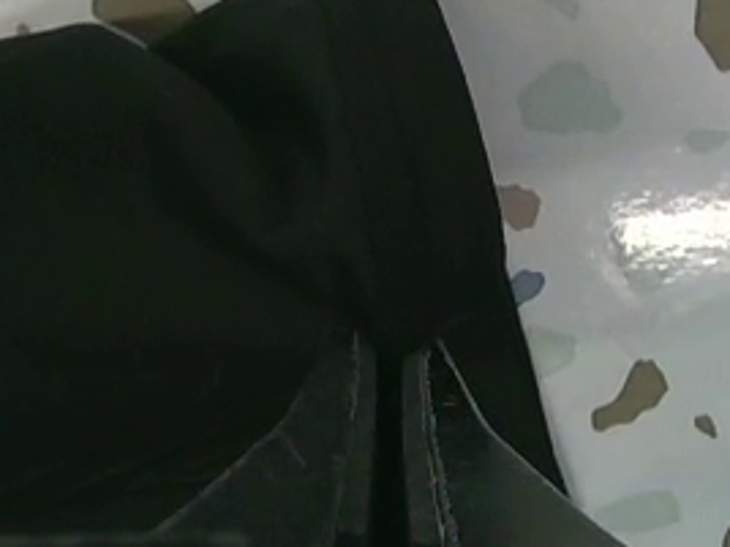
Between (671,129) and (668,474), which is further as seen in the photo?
(668,474)

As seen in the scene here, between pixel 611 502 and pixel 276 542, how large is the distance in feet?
0.558

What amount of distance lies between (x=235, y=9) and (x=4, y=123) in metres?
0.056

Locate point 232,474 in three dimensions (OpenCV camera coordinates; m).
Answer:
(-0.012, 0.018, 0.096)

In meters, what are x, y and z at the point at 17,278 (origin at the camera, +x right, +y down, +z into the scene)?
(-0.074, 0.001, 0.230)

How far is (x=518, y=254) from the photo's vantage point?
0.715ft

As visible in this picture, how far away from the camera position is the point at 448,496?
3.50 inches

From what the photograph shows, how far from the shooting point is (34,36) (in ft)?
0.702

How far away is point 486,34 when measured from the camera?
20.3cm

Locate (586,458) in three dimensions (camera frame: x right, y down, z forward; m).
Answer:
(0.048, 0.040, 0.232)

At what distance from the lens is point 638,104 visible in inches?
8.04

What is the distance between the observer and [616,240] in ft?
0.703

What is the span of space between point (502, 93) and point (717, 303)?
0.062 meters

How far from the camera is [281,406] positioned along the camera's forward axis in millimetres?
232

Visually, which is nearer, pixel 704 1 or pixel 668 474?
pixel 704 1

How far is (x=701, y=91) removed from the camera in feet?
0.662

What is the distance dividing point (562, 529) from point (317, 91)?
5.11 inches

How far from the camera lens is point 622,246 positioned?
0.214 metres

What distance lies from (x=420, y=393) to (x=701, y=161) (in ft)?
0.373

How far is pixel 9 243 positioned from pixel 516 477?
16.3 centimetres
